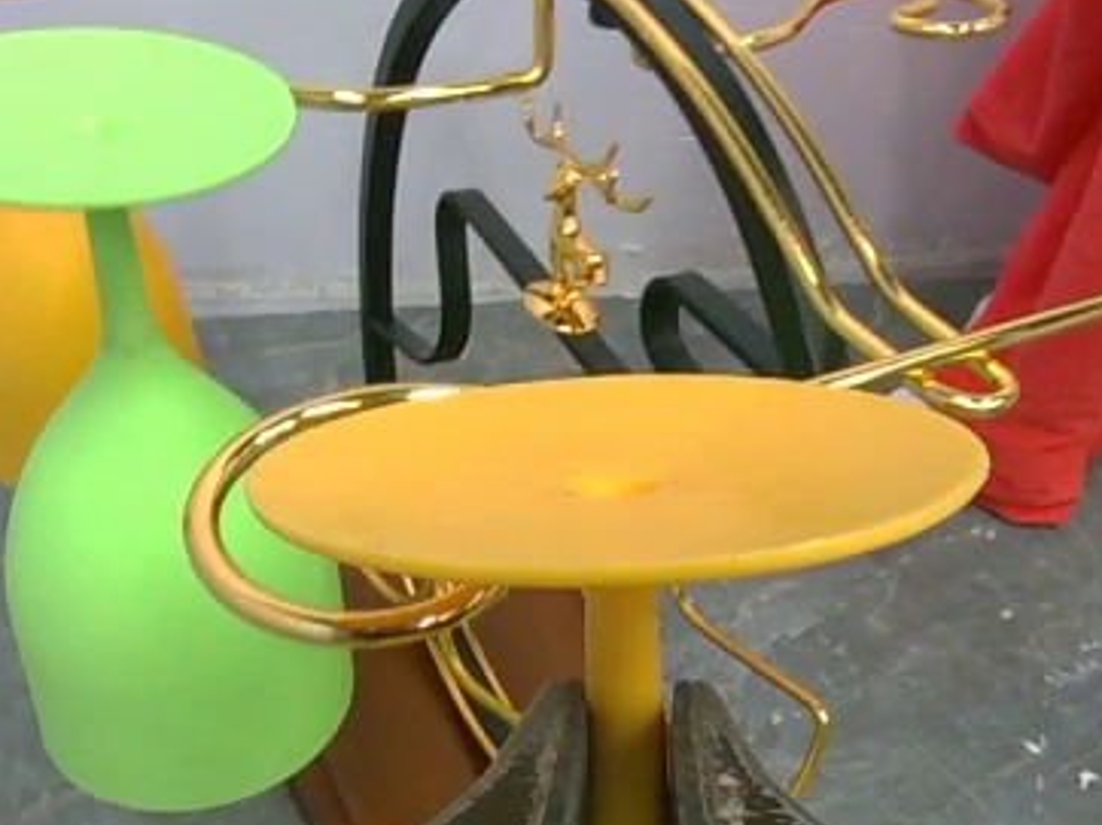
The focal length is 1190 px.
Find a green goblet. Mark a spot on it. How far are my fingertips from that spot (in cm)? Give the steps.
Where the fingertips would meet: pixel (629, 705), depth ≈ 14.9 cm
Green goblet: pixel (175, 707), depth ≈ 27.8 cm
Ahead = object depth - fingertip depth = 27.8 - 14.9 = 12.9 cm
Right of the fingertips ≈ -10.9 cm
Down from the fingertips ≈ 1.7 cm
Straight-line distance = √(ahead² + right² + down²) = √(12.9² + (-10.9)² + 1.7²) = 17.0 cm
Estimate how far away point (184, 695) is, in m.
0.276
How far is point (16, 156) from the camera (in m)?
0.204
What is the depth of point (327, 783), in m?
0.420
